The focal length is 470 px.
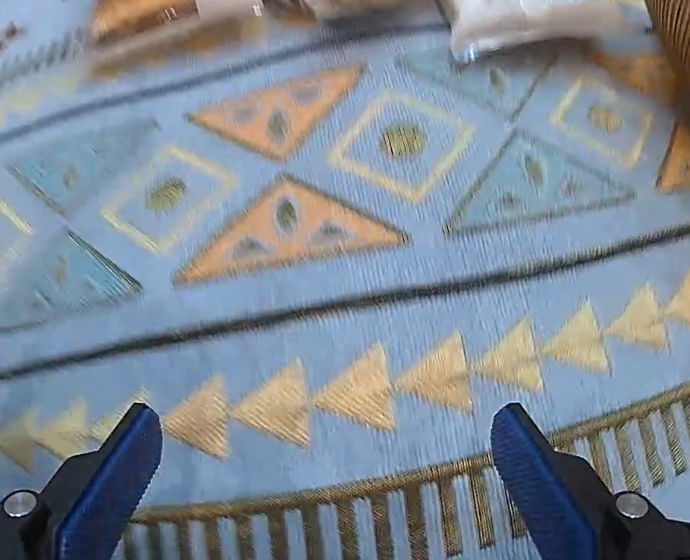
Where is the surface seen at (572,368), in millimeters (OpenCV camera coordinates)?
(75, 29, 141)

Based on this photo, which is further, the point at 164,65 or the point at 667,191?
the point at 164,65

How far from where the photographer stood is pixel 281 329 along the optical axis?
151 mm

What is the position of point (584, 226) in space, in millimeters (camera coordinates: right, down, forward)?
(90, -20, 160)

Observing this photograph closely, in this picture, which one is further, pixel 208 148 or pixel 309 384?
pixel 208 148

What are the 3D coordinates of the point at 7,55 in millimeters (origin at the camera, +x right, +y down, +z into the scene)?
(-223, -152, 227)

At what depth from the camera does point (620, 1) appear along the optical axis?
213 millimetres

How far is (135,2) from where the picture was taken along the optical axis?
0.624 ft

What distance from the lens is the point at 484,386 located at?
14.1 centimetres

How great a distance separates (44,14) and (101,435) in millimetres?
293

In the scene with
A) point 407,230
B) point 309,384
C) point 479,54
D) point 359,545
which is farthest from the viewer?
point 479,54

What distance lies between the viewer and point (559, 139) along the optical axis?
17.5 cm

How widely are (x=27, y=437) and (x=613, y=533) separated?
0.597ft

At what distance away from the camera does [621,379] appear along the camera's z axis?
0.137 m

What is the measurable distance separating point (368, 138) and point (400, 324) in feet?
0.252

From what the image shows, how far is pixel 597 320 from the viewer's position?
0.146m

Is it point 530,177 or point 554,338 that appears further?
point 530,177

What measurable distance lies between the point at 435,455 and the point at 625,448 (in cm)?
6.5

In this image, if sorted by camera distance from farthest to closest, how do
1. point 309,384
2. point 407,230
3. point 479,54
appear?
1. point 479,54
2. point 407,230
3. point 309,384

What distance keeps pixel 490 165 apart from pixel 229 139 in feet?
0.345

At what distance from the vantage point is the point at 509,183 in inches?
6.64

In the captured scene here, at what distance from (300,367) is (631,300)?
4.68 inches

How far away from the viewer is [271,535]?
0.125 meters
